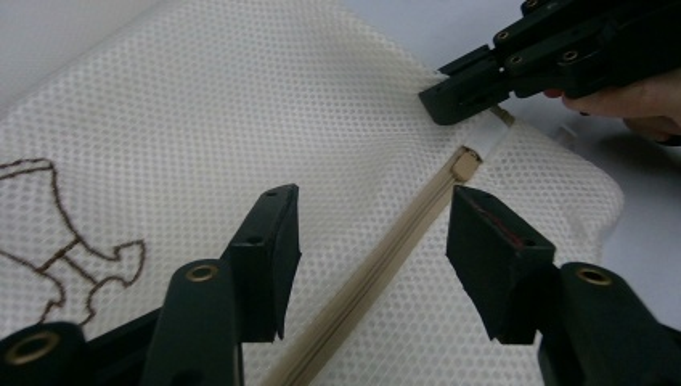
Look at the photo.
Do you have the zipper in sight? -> yes
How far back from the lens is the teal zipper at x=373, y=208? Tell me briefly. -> I can't spot any teal zipper.
